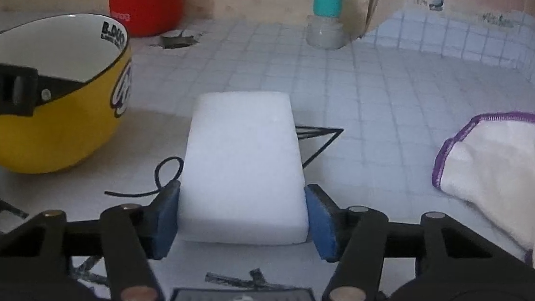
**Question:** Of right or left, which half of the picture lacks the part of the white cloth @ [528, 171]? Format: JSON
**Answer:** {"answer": "left"}

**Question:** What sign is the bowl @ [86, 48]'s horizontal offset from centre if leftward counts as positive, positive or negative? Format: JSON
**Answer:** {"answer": "positive"}

